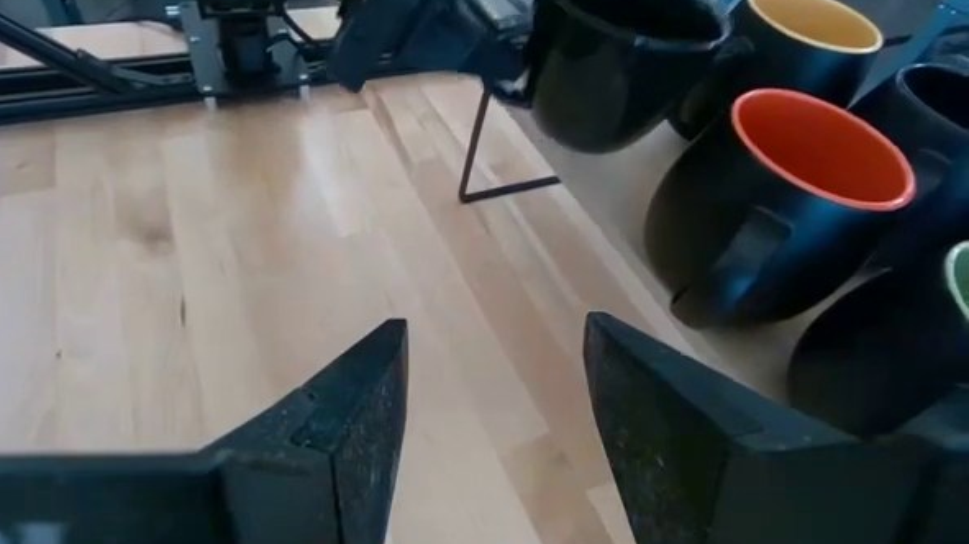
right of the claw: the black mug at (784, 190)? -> yes
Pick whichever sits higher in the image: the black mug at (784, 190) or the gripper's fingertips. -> the black mug at (784, 190)
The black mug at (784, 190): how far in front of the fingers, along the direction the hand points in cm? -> 13.5 cm
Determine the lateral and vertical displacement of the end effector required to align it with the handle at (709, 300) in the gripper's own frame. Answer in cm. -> right: 12.4 cm, then down: 5.9 cm
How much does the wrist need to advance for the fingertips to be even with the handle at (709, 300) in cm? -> 15.0 cm
